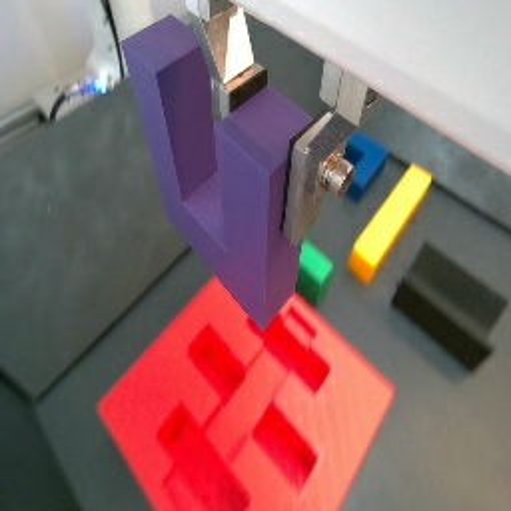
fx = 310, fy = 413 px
Prompt: After a pan to centre the long yellow bar that goes twice as far as needed, on which side of centre does the long yellow bar end up, right or left?
Response: left

Prompt: With pixel x increasing to the right, is the image centre's x minus the long yellow bar's x-coordinate negative or positive?
Response: negative

